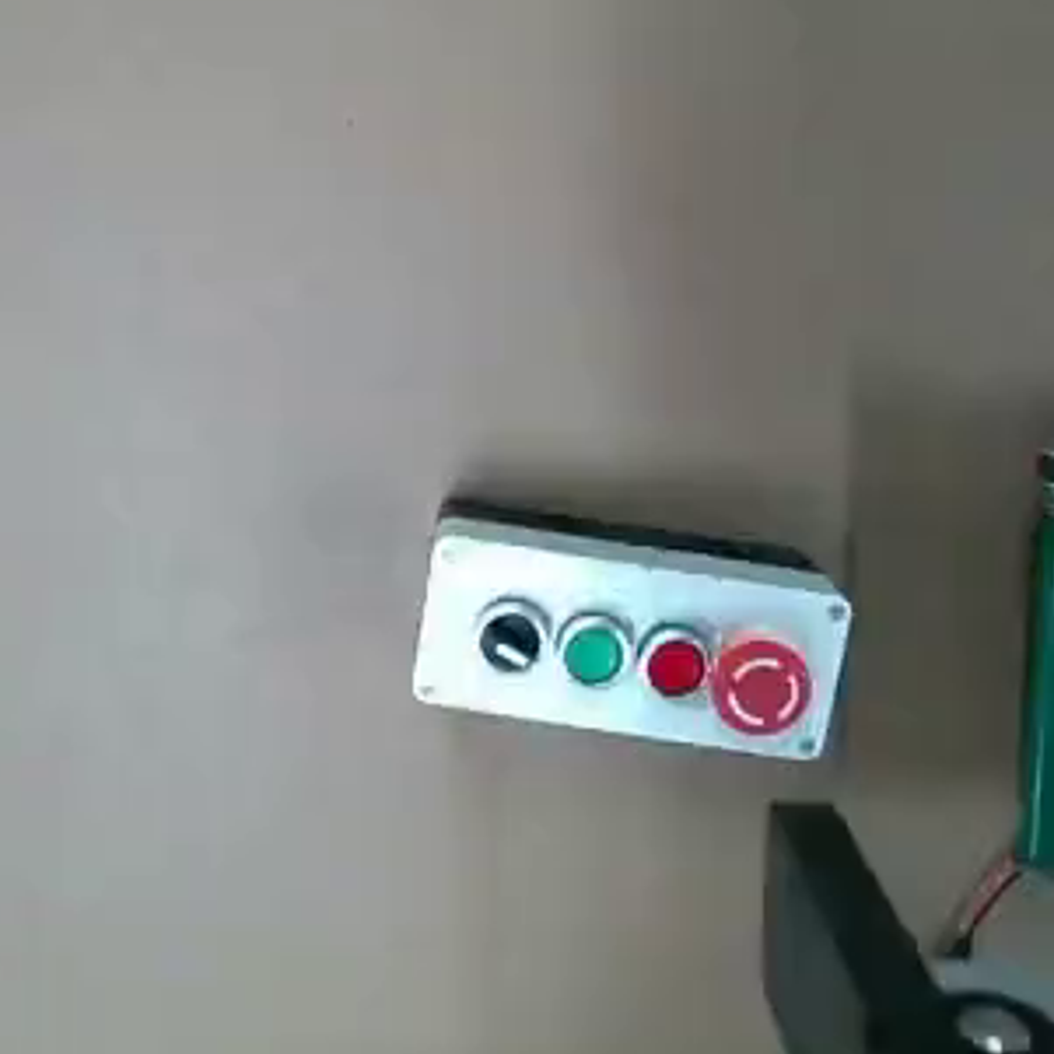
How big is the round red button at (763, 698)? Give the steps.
Physical span: about 3.7 cm
Endpoints: (763, 639), (763, 733)
Span in the image = 733 - 639 = 94 px
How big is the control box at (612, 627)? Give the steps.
Physical span: about 17.0 cm
Endpoints: (428, 600), (843, 662)
Span in the image = sqrt((843 - 428)^2 + (662 - 600)^2) = 420 px
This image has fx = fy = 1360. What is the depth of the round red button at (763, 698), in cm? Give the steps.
Distance from the camera = focal length * physical span / span in the image = 1360 * 3.7 / 94 = 53.5 cm
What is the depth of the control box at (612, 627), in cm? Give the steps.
Distance from the camera = focal length * physical span / span in the image = 1360 * 17.0 / 420 = 55.0 cm
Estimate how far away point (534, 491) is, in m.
0.608
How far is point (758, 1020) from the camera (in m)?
0.645
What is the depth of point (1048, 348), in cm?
59.5
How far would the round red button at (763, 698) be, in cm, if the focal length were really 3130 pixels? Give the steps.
Distance from the camera = focal length * physical span / span in the image = 3130 * 3.7 / 94 = 123.2 cm
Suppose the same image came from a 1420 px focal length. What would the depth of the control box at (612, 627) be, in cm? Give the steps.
Distance from the camera = focal length * physical span / span in the image = 1420 * 17.0 / 420 = 57.5 cm
